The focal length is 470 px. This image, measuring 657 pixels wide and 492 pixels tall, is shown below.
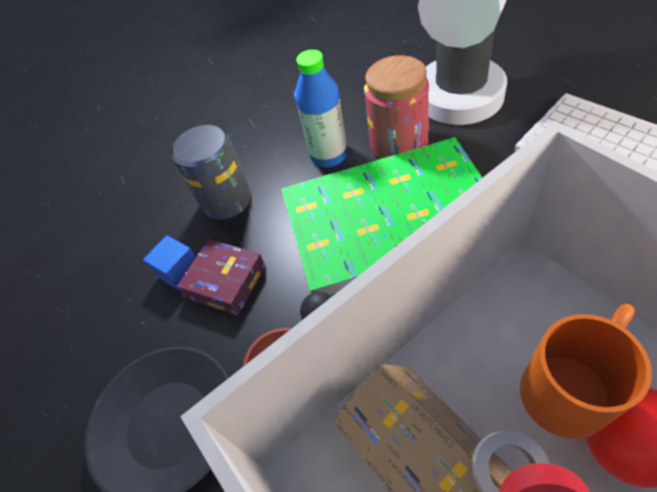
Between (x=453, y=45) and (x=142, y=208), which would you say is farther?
(x=142, y=208)

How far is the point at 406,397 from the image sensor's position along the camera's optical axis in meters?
0.384

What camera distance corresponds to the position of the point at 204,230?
647mm

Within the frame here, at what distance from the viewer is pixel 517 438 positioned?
32.6 cm

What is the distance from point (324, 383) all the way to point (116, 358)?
27.4 centimetres

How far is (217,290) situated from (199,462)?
0.603 feet

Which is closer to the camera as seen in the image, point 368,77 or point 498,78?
point 368,77

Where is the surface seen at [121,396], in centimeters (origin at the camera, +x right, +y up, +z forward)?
(-22.2, -16.1, 50.7)

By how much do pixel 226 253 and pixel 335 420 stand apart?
10.18 inches

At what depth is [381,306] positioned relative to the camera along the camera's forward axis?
40.4 centimetres

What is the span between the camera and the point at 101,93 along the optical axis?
2.908 ft

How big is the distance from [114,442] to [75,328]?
0.169 m

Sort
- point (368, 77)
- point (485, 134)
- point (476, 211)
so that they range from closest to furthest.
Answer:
point (476, 211) → point (368, 77) → point (485, 134)

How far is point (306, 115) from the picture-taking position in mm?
615

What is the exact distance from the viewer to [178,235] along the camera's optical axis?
64.9 cm

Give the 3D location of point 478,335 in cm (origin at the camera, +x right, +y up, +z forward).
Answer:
(15.8, -9.5, 49.8)

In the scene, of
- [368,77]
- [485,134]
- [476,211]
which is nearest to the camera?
[476,211]

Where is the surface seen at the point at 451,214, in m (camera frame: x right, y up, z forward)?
(0.100, 0.026, 0.388)

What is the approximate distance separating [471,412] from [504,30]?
663 mm

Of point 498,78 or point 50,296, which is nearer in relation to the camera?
point 50,296

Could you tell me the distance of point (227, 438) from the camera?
1.195 ft

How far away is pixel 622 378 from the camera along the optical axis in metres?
0.350

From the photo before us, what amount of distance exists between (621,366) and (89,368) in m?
0.534
